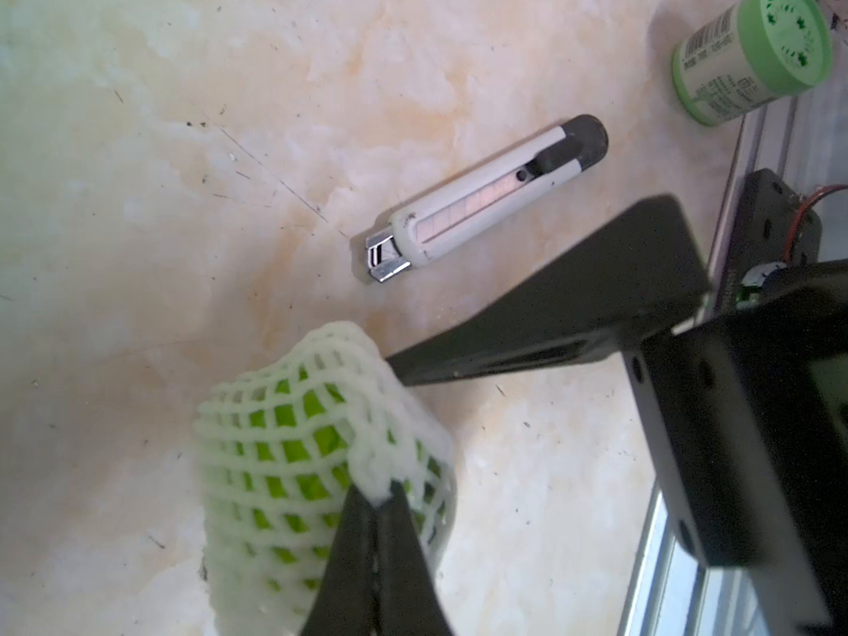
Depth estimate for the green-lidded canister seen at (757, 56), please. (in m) 0.228 metres
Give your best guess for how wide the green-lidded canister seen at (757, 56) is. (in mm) 59 millimetres
